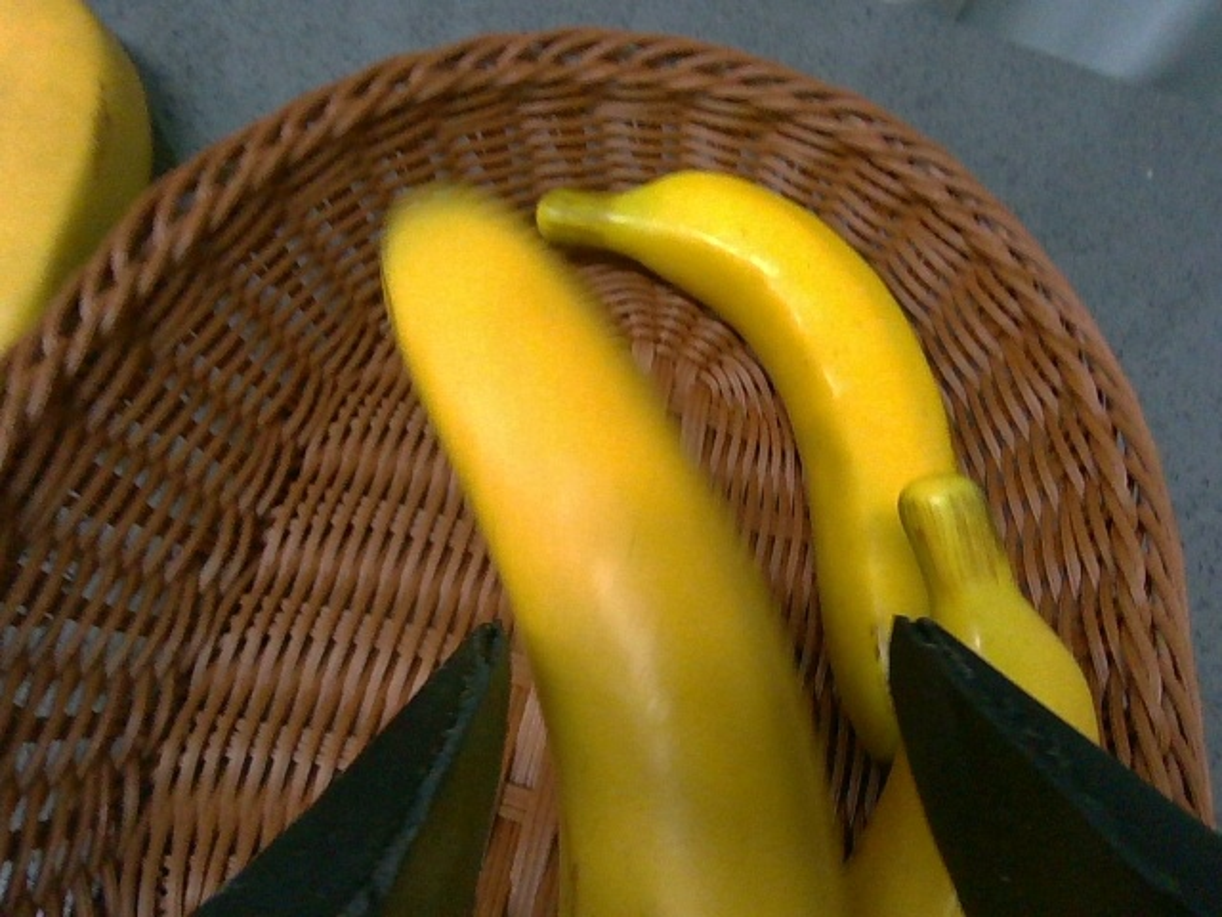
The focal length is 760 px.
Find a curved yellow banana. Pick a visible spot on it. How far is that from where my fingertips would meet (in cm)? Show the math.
Where the fingertips would meet: at (672, 638), depth ≈ 10.0 cm
Curved yellow banana: at (690, 759), depth ≈ 11.3 cm
Ahead = object depth − fingertip depth = 11.3 − 10.0 = 1.3 cm
Right of the fingertips ≈ 0.4 cm
Down from the fingertips ≈ 2.1 cm
Total distance = √(ahead² + right² + down²) = √(1.3² + 0.4² + 2.1²) = 2.5 cm
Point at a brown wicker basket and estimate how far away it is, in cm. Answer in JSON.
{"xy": [243, 562], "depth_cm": 19.5}
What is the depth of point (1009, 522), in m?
0.203
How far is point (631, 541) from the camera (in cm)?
12.4
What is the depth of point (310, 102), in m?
0.198
